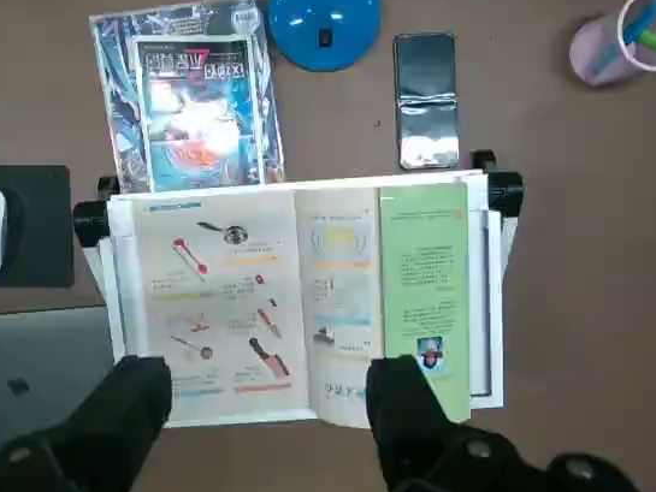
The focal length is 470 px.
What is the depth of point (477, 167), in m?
0.587
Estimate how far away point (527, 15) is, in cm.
57.6
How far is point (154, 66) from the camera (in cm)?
54.3
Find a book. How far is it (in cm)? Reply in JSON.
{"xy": [341, 289], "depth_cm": 45.6}
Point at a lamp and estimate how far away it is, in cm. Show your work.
Position in the image: (324, 11)
Edges: (269, 0), (380, 0)
Size in pixels = 380 - 269 = 111 px
Real size: about 13.7 cm
Depth = focal length * real size / size in pixels = 470 * 13.7 / 111 = 58.0 cm
